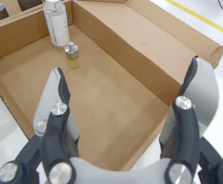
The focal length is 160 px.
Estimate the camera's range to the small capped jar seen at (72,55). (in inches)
Approximately 12.3 in
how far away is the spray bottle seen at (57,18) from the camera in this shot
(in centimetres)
Approximately 29.7 cm
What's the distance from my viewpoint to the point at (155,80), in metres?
Approximately 0.308 m
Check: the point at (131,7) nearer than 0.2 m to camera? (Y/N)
N
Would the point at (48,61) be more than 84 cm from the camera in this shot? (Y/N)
N
